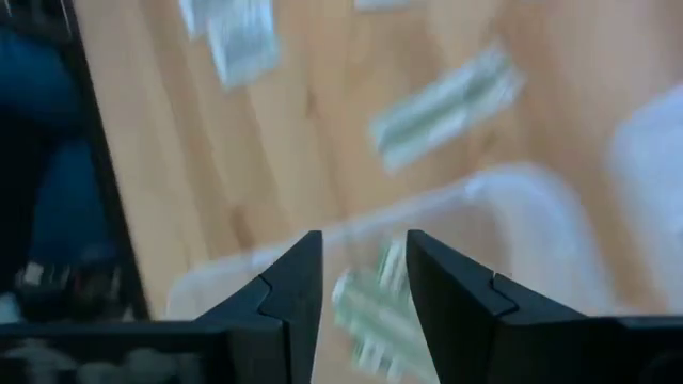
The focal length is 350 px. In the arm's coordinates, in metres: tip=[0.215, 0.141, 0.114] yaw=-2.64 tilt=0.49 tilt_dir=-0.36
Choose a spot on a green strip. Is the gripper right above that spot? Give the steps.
Green strip: at (368, 310)
Spot straight below the gripper: (418, 219)
Offset right in the picture ≈ -0.030 m
Offset up in the picture ≈ -0.060 m
Picture right, in the arm's axes = (cos(yaw), sin(yaw)) = (cos(-2.64), sin(-2.64)) = (-0.877, -0.481)
Picture up, in the arm's axes = (-sin(yaw), cos(yaw)) = (0.481, -0.877)
Move = offset right * picture right + offset up * picture up = -0.030 * (-0.877, -0.481) + (-0.060) * (0.481, -0.877) = (-0.003, 0.067) m
New position = tip + move = (0.215, 0.141) + (-0.003, 0.067) = (0.212, 0.208) m
Length of the move = sqrt((-0.003)^2 + 0.067^2) = 0.067 m
Lined up (within 0.02 m)? 0.067 >= 0.02, so no
